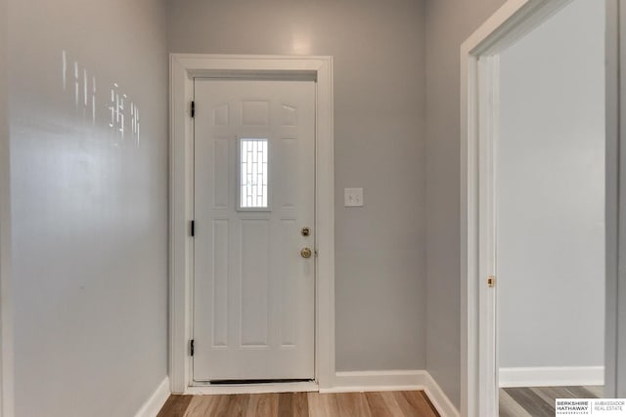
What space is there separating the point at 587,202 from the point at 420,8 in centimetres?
169

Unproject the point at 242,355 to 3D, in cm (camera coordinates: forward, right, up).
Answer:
(216, -46, -95)

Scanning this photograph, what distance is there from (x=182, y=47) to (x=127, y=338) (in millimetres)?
1711

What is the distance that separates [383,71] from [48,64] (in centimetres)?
175

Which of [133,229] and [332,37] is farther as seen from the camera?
[332,37]

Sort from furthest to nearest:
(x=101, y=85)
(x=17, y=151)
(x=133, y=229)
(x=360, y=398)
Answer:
(x=360, y=398), (x=133, y=229), (x=101, y=85), (x=17, y=151)

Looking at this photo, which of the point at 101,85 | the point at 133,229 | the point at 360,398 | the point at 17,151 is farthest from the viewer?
the point at 360,398

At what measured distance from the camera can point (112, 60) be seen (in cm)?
148

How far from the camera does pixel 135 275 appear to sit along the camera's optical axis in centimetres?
169

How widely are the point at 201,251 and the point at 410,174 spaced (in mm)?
1439

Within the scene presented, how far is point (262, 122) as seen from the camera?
217 centimetres

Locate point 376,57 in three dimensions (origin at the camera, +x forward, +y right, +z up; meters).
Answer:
(2.15, 0.41, 0.97)

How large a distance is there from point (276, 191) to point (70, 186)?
115cm

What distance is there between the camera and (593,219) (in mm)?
2221

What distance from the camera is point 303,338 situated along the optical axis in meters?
2.18

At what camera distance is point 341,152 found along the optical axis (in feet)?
7.04

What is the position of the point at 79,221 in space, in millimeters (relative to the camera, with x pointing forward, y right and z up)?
(1250, -871, -47)

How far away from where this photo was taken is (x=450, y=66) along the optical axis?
182cm

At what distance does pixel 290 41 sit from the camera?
2.13 metres

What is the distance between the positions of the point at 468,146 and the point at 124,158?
165 centimetres

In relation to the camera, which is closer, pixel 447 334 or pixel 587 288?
pixel 447 334

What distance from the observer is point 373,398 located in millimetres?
2045

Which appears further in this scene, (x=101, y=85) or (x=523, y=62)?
(x=523, y=62)
